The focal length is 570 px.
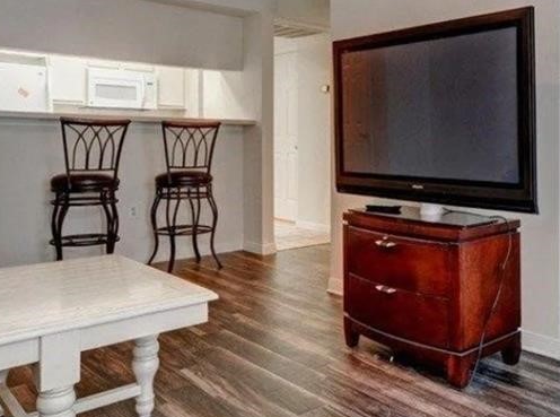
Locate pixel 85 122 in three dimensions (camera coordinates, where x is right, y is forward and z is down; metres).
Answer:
(-1.37, 4.42, -0.65)

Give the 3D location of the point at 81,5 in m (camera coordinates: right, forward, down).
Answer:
(-1.51, 4.64, -1.60)

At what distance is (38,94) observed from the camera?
6.38 m

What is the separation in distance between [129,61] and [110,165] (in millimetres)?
865

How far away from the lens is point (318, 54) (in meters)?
6.60

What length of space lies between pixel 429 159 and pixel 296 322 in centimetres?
124

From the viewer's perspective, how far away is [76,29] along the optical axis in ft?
15.2

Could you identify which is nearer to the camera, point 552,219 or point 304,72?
point 552,219

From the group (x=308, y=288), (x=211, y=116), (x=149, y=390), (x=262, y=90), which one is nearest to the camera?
(x=149, y=390)

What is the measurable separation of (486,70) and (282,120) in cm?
498

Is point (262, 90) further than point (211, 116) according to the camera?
No

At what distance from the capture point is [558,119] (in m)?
2.50

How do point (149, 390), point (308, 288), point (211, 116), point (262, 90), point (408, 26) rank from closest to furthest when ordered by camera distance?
point (149, 390)
point (408, 26)
point (308, 288)
point (262, 90)
point (211, 116)

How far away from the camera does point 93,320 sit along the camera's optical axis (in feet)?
6.05

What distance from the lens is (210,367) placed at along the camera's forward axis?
2.90 metres

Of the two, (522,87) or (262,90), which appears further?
(262,90)

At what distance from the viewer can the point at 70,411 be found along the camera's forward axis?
73.7 inches

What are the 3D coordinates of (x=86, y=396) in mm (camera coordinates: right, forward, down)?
(-760, 2693, 743)

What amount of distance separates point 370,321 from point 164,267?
267cm

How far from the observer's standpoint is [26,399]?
2.70 metres

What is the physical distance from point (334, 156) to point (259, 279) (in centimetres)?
130

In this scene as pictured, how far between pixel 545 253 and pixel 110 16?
3.82 metres

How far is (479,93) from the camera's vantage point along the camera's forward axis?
2.63 meters
